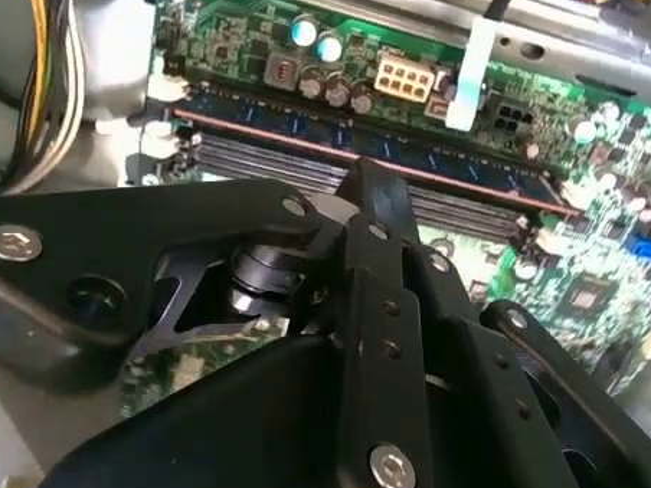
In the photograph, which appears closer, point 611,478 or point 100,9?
point 611,478

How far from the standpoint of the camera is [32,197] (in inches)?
3.14

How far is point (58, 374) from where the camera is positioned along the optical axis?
0.221 feet

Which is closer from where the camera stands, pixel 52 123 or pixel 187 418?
pixel 187 418

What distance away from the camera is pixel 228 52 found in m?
0.192

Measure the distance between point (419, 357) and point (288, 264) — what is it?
0.033 meters

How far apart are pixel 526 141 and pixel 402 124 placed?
45 millimetres

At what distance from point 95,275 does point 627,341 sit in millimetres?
253

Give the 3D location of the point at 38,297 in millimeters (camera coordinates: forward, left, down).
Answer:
(66, 33, 6)

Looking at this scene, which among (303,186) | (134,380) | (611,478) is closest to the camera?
(611,478)

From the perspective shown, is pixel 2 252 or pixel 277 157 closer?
pixel 2 252

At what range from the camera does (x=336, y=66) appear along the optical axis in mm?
192

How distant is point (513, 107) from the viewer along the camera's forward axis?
18.9 cm

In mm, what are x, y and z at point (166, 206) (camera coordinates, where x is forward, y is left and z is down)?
(93, 25, -6)

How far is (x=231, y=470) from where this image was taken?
65 mm

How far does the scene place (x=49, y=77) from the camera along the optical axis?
0.649 feet

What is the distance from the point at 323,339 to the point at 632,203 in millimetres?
172

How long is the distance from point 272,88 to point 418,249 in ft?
0.321

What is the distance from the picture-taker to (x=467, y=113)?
7.10 inches

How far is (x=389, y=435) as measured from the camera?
67 mm

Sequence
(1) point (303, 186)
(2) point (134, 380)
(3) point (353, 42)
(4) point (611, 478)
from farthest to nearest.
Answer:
(2) point (134, 380)
(1) point (303, 186)
(3) point (353, 42)
(4) point (611, 478)

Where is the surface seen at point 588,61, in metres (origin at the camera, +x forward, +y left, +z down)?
(0.201, -0.097, -0.068)
